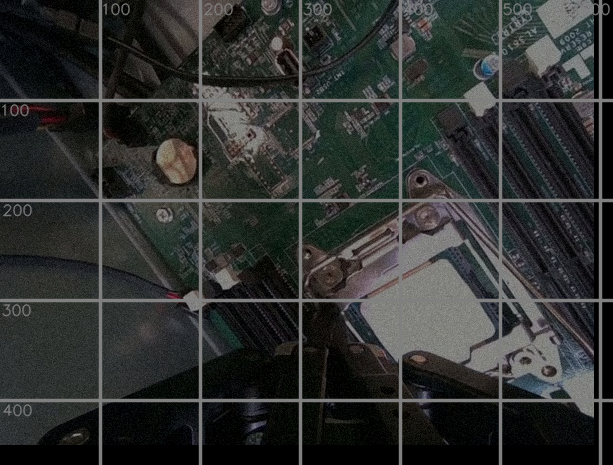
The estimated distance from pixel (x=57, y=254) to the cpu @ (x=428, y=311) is 6 in.
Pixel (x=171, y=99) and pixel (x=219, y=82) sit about 2 in from each other.
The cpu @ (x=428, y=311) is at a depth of 6 in.
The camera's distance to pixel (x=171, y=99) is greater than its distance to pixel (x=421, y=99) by 1 in.
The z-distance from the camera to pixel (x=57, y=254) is 6 in.
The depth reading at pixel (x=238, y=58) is 6 in.
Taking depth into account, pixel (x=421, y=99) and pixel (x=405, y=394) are 4 in apart.
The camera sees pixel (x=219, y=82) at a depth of 5 in.
